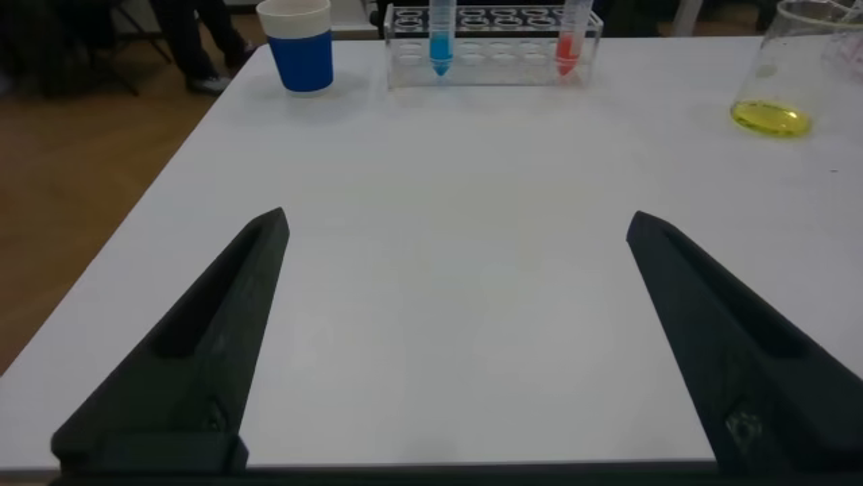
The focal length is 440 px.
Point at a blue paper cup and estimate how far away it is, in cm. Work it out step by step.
Pixel: (294, 19)
Opposite edges: (271, 48), (331, 46)
Span in pixels = √((331 − 271)² + (48 − 46)²) = 60 px
Real span ≈ 6.2 cm
Distance from the camera = focal length × real span / span in pixels = 440 × 6.2 / 60 = 45.5 cm
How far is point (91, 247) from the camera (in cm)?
136.1
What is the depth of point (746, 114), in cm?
43.2
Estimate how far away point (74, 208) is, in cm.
150.4
